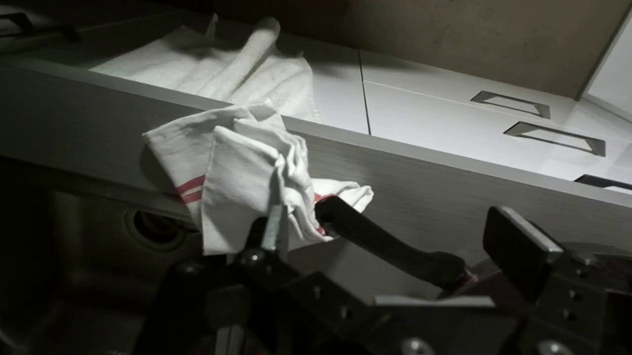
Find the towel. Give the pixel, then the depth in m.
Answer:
(236, 182), 0.339 m

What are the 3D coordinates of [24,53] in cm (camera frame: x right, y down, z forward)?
(-40.8, -17.6, 50.7)

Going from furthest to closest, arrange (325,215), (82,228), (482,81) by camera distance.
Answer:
(482,81) > (82,228) > (325,215)

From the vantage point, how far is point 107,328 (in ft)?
2.240

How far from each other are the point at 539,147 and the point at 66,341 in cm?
87.5

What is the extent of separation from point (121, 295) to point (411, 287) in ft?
1.936

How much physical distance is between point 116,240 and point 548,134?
84.2cm

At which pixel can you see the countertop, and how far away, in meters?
(430,197), 0.385 meters

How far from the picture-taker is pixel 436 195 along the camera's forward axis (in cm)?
38.2

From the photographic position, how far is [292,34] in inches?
44.98

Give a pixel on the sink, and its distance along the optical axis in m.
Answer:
[103, 246], 0.721 m

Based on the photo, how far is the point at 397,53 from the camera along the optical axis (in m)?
1.165

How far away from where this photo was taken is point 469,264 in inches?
16.44

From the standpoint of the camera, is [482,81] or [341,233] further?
[482,81]

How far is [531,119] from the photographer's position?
0.747 meters

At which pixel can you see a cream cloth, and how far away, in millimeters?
(246, 69), 548 millimeters

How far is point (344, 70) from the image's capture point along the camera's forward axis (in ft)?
2.692

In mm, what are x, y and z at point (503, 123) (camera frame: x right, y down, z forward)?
(346, -102, 670)

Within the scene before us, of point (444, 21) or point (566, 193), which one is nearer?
point (566, 193)

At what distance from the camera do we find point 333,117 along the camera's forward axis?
1.710ft

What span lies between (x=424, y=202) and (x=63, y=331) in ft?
2.258
